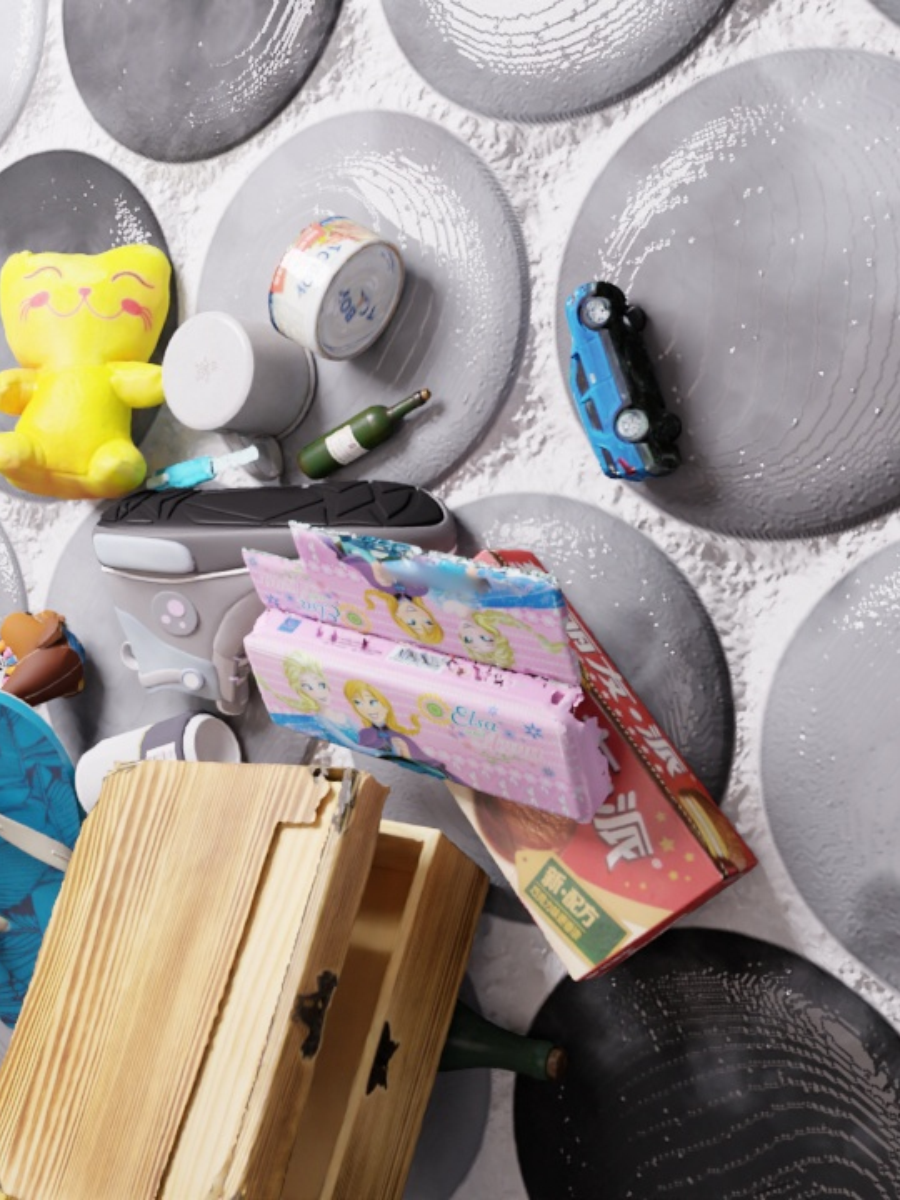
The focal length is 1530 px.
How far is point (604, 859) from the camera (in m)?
0.880
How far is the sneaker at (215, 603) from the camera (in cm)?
102.4
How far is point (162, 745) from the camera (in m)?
1.067
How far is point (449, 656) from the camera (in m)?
0.847
